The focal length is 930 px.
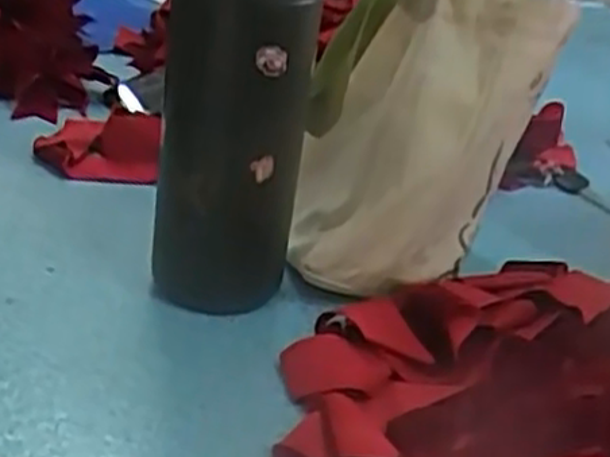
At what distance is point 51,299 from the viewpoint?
0.55 m

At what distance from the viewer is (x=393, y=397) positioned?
0.49 metres

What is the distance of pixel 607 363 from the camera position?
1.630ft

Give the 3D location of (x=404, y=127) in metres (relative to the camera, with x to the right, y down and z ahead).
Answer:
(0.059, -0.061, 0.564)

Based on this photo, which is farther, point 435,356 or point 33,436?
point 435,356

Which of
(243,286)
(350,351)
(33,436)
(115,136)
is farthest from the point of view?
(115,136)

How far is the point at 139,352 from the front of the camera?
0.51 meters

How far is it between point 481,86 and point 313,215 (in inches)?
6.13

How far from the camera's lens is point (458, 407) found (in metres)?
0.48

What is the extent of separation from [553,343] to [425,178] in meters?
0.11

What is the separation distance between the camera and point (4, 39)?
0.85m

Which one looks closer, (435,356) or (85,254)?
(435,356)

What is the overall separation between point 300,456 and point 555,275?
0.784 ft

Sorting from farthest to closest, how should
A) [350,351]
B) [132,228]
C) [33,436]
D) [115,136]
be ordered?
[115,136] > [132,228] > [350,351] > [33,436]

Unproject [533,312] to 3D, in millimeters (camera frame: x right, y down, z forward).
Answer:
(133, 49, 558)

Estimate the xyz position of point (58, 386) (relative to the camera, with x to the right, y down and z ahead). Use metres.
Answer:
(-0.127, 0.081, 0.471)

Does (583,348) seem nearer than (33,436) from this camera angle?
No

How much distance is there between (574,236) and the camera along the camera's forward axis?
2.534 feet

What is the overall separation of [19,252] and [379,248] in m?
0.23

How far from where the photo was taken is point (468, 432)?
0.46 m

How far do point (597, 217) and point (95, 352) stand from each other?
0.46 metres

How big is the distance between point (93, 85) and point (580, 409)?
57.2 cm

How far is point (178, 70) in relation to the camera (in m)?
0.53
